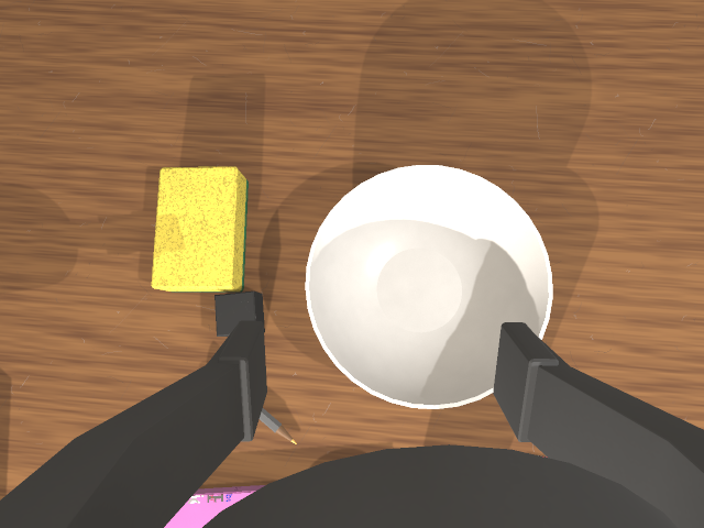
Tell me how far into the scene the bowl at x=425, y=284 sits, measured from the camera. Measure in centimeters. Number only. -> 40.8
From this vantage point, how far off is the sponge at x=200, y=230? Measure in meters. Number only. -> 0.393
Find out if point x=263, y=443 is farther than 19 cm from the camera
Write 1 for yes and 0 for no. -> 1
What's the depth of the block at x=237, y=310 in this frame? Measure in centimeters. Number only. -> 38.6
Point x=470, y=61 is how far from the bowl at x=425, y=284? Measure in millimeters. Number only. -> 229
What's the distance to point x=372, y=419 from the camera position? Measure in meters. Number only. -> 0.397
